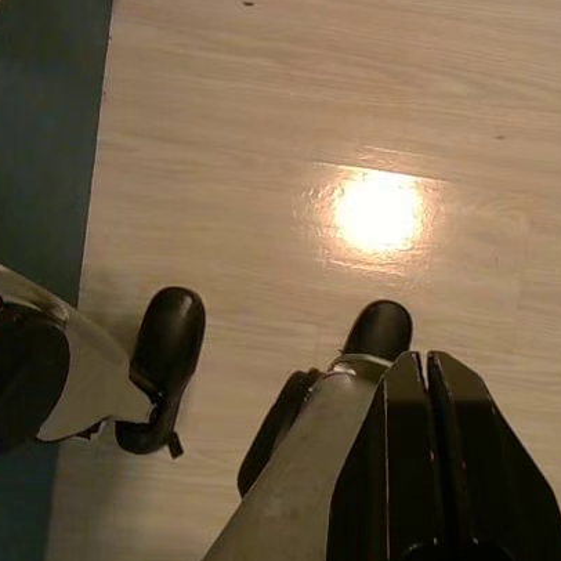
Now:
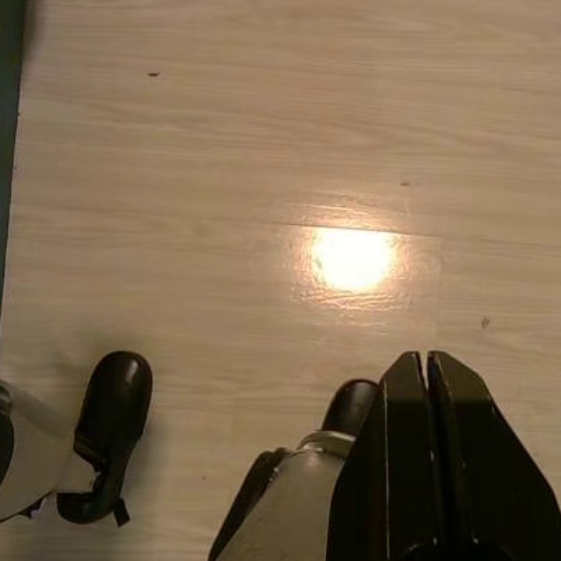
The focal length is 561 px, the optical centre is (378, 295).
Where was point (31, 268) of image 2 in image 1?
[116, 198]
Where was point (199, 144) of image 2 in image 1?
[292, 81]
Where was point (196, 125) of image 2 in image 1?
[290, 61]
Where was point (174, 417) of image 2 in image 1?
[253, 357]
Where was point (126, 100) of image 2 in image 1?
[219, 30]
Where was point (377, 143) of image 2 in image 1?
[474, 92]
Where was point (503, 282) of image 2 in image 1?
out of view
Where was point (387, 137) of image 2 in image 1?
[485, 87]
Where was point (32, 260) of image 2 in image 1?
[117, 190]
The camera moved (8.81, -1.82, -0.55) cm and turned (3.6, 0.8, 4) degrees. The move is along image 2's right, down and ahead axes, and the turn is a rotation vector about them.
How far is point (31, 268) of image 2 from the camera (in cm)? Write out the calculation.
In image 1: (116, 198)
Lens distortion: small
Without the rotation = (116, 198) rotated by (-3.6, -0.8, -4) degrees = (104, 252)
Shift in x = 104 - 31 = 73 px
Pixels from centre = 104 - 378 = -274 px
Depth = (focal length * move right - pixels from centre * move ahead) / shift = (561 * 8.81 - (-274) * (-0.55)) / 73 = (4942.41 - 150.7) / 73 = 4791.71 / 73 = 65.6 cm
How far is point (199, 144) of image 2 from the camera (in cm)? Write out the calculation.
In image 1: (292, 81)
Lens distortion: small
Without the rotation = (292, 81) rotated by (-3.6, -0.8, -4) degrees = (273, 127)
Shift in x = 273 - 199 = 74 px
Pixels from centre = 273 - 378 = -105 px
Depth = (focal length * move right - pixels from centre * move ahead) / shift = (561 * 8.81 - (-105) * (-0.55)) / 74 = (4942.41 - 57.75) / 74 = 4884.66 / 74 = 66.0 cm
